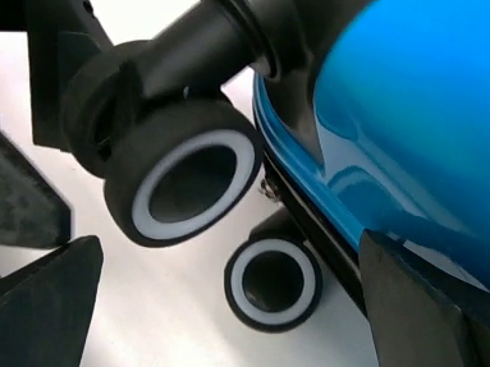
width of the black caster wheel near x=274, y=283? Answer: 5.7 cm
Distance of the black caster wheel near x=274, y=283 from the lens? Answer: 29.3 cm
